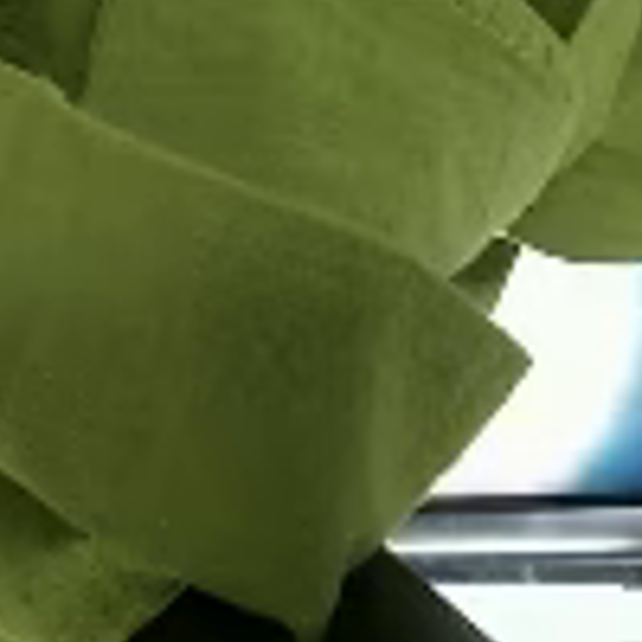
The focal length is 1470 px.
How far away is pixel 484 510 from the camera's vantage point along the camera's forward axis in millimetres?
398

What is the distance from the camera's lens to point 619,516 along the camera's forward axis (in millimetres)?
395

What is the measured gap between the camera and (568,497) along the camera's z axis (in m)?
0.393

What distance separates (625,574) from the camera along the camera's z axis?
399 mm

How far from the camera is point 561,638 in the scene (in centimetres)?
40.7

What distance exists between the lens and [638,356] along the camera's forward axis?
0.376 m

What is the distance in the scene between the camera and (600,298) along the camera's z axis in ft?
1.220

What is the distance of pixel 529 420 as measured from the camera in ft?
1.266

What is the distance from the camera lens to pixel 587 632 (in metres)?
0.406
